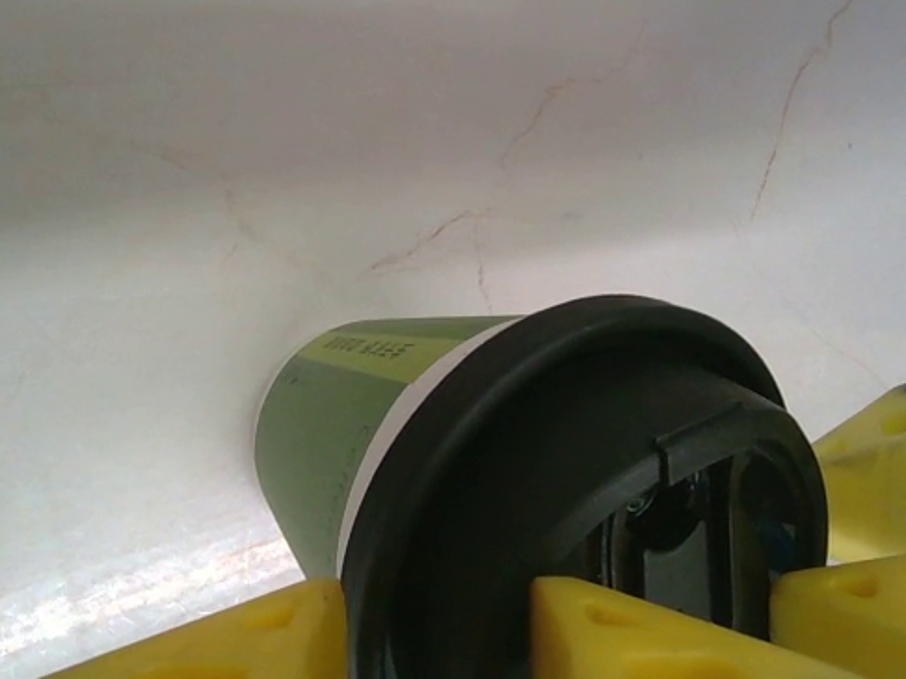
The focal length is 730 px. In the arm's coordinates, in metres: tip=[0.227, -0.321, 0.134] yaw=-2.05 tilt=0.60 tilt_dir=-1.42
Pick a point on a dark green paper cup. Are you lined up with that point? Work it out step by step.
Dark green paper cup: at (341, 408)
Going straight down, the gripper lands at: (437, 615)
Gap right in the image ≈ 0.008 m, ignoring height (the point only appears left of the landing spot because of the viewpoint)
Gap up in the image ≈ 0.018 m
Image right, in the arm's axes = (cos(yaw), sin(yaw)) = (cos(-2.05), sin(-2.05)) = (-0.461, -0.887)
Image up, in the arm's axes = (-sin(yaw), cos(yaw)) = (0.887, -0.461)
Move = gap right × image right + gap up × image up = 0.008 × (-0.461, -0.887) + 0.018 × (0.887, -0.461) = (0.012, -0.015) m
New position = tip + move = (0.227, -0.321) + (0.012, -0.015) = (0.239, -0.336) m
Length of the move = √(0.012² + (-0.015)²) = 0.019 m
Lined up (within 0.02 m)? 0.019 < 0.02, so yes
